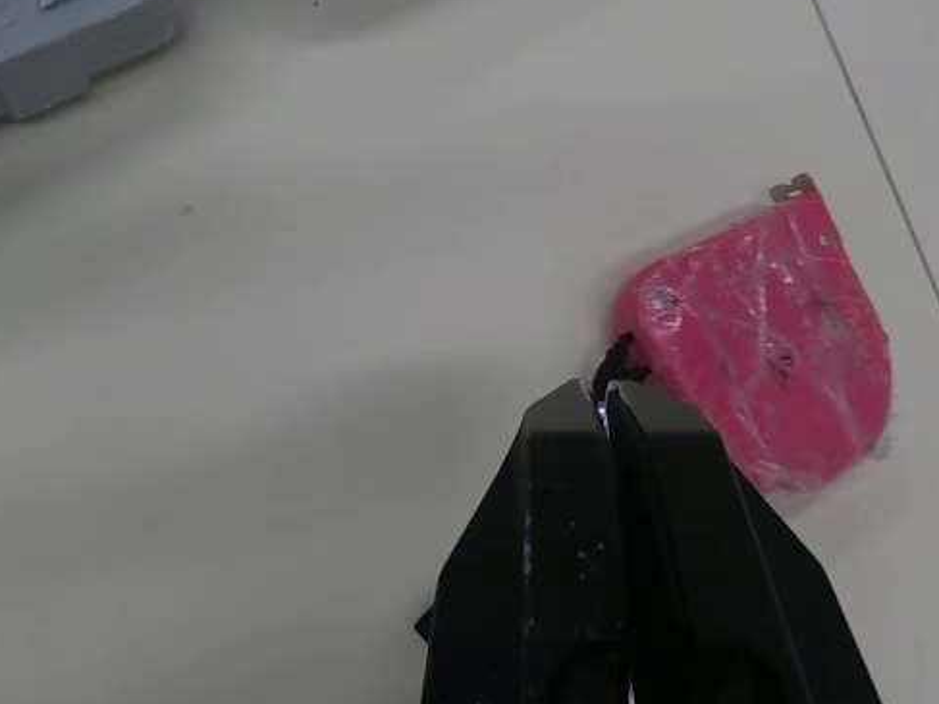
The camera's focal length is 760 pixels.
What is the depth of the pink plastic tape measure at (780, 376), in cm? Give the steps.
Physical size: about 6.0 cm
Edge pixels: (702, 239), (838, 477)
Apparent size = sqrt((838 - 702)^2 + (477 - 239)^2) = 274 px
Distance from the camera = focal length * physical size / apparent size = 760 * 6.0 / 274 = 16.6 cm
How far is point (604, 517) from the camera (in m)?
0.065
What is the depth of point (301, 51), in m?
0.147
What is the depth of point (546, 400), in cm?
8.6
